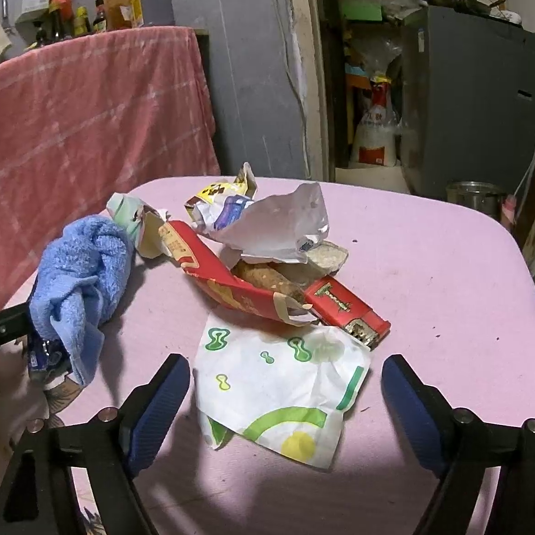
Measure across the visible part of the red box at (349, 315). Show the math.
Actual span ~ 4.8 cm
Opposite edges: (310, 284), (381, 341)
Apparent span = sqrt((381 - 310)**2 + (341 - 284)**2) = 91 px
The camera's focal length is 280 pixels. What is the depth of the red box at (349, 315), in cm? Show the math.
Distance from the camera = focal length * actual span / apparent span = 280 * 4.8 / 91 = 14.8 cm
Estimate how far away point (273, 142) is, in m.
0.66
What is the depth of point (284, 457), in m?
0.10
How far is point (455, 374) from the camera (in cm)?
11.3
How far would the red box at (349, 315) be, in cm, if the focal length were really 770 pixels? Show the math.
Distance from the camera = focal length * actual span / apparent span = 770 * 4.8 / 91 = 40.6 cm
